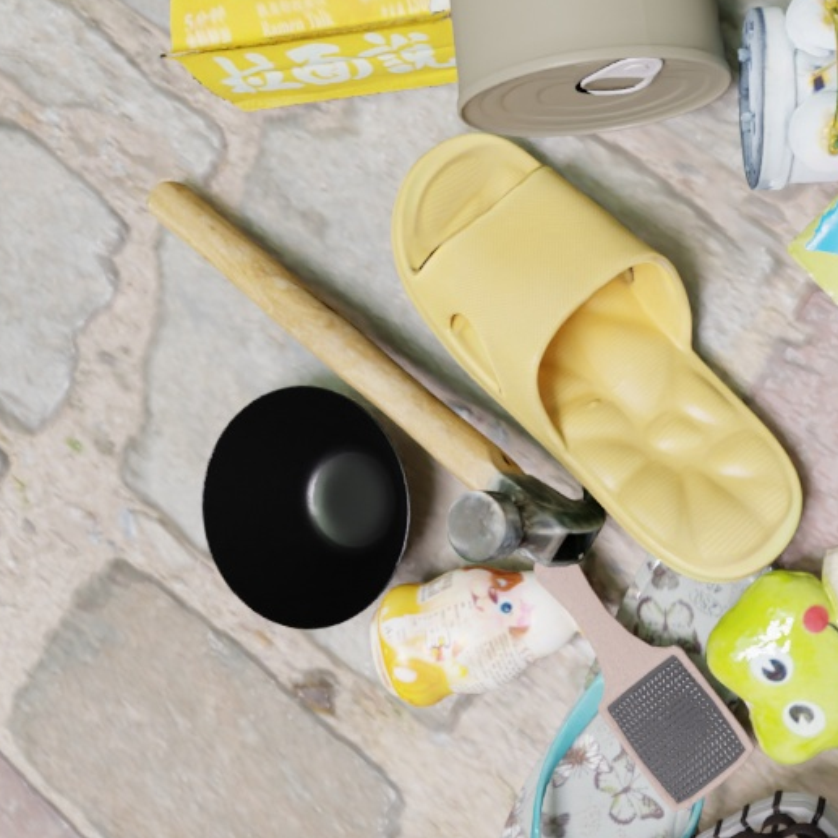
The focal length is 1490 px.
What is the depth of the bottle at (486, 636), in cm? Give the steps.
Edges: (377, 672), (572, 618)
Physical span parallel to the image plane ≈ 10.1 cm
Span in pixels = √((572 - 377)² + (672 - 618)²) = 202 px
Depth = focal length · physical span / span in pixels = 1490 · 10.1 / 202 = 74.5 cm
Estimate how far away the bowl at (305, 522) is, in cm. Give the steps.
Edges: (305, 385), (305, 630)
Physical span parallel to the image plane ≈ 12.8 cm
Span in pixels = 630 - 385 = 245 px
Depth = focal length · physical span / span in pixels = 1490 · 12.8 / 245 = 77.8 cm
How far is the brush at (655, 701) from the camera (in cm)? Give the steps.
Edges: (537, 565), (707, 796)
Physical span parallel to the image plane ≈ 13.4 cm
Span in pixels = √((707 - 537)² + (796 - 565)²) = 287 px
Depth = focal length · physical span / span in pixels = 1490 · 13.4 / 287 = 69.6 cm
